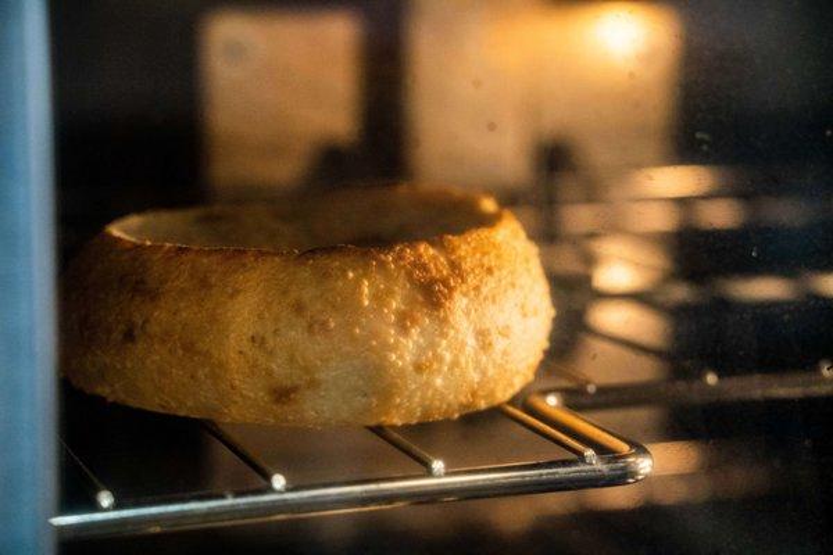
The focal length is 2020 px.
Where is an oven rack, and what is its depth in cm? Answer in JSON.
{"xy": [379, 493], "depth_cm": 48.2}
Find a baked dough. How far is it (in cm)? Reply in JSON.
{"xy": [311, 311], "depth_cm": 51.9}
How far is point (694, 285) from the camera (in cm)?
59.4
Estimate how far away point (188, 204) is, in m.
0.634
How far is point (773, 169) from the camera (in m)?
0.566
